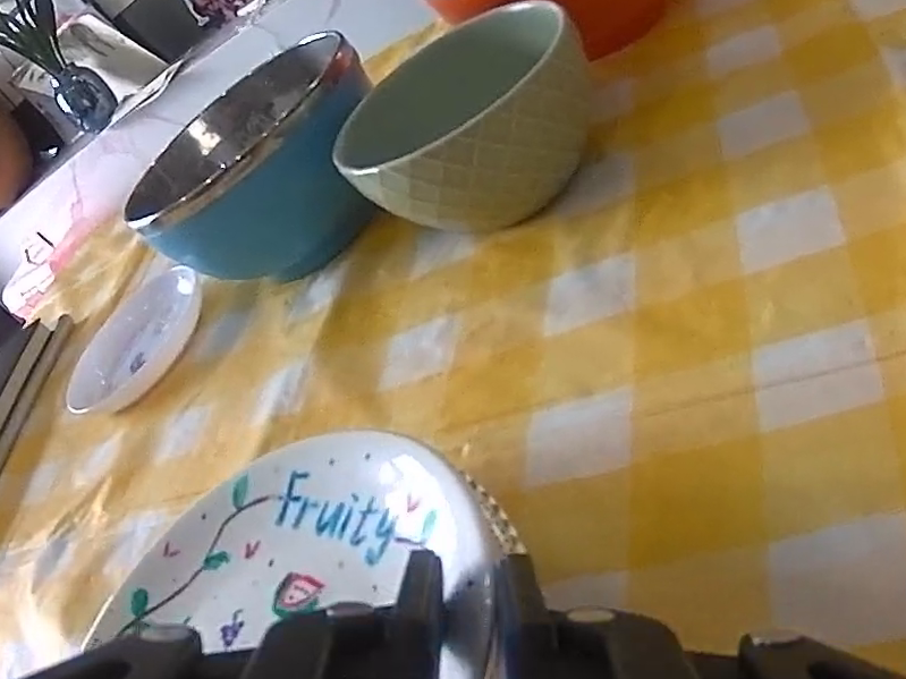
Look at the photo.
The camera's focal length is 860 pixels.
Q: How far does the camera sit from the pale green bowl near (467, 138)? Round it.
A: Maybe 25 centimetres.
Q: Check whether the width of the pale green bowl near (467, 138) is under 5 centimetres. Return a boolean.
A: False
